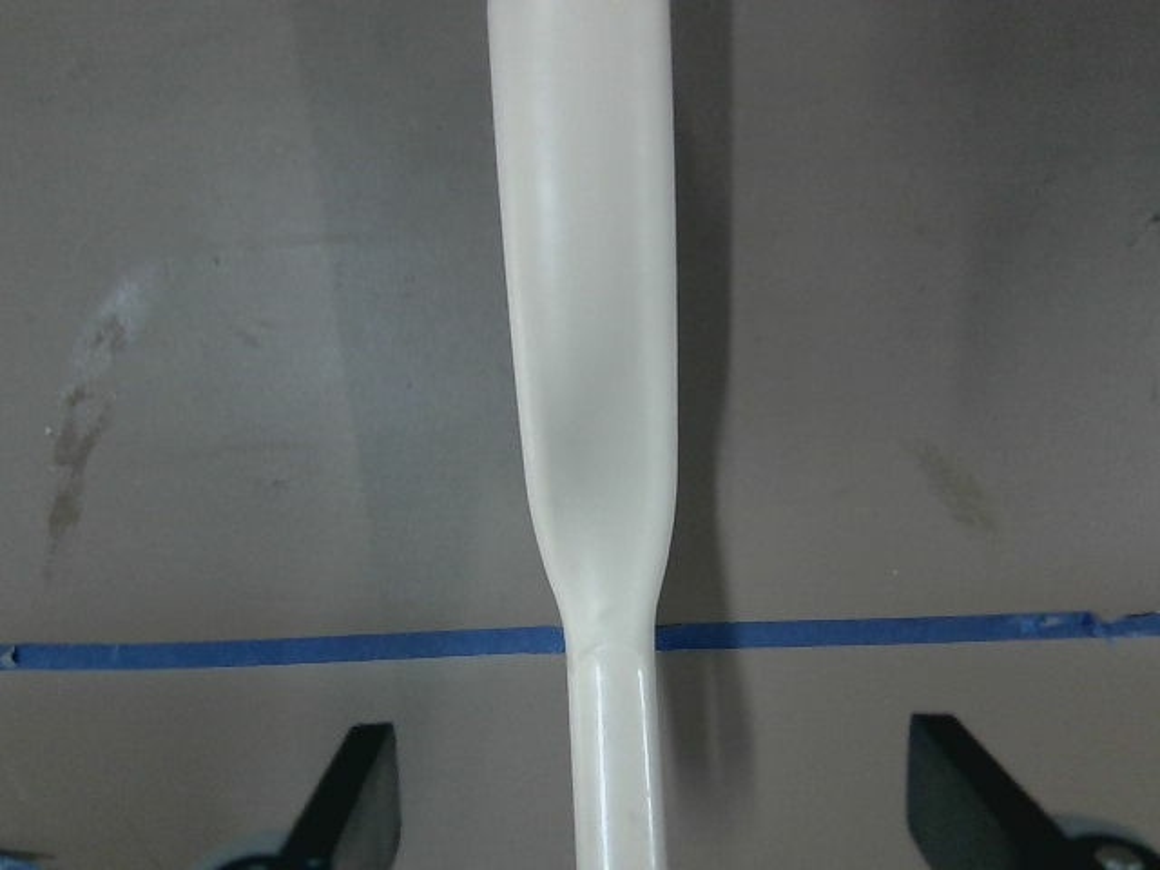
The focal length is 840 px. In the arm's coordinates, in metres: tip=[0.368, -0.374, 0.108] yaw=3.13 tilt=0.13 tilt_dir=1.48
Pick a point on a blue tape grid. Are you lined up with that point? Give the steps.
Blue tape grid: at (1005, 626)
Spot straight below the gripper: (630, 590)
Offset right in the image ≈ 0.130 m
Offset up in the image ≈ -0.041 m
Image right, in the arm's axes = (cos(yaw), sin(yaw)) = (cos(3.13), sin(3.13)) = (-1.000, 0.012)
Image up, in the arm's axes = (-sin(yaw), cos(yaw)) = (-0.012, -1.000)
Move = offset right × image right + offset up × image up = 0.130 × (-1.000, 0.012) + (-0.041) × (-0.012, -1.000) = (-0.130, 0.043) m
Goal = tip + move = (0.368, -0.374) + (-0.130, 0.043) = (0.238, -0.331) m
Distance to move = √((-0.130)² + 0.043²) = 0.137 m
Lined up (within 0.02 m)? 0.137 ≥ 0.02, so no
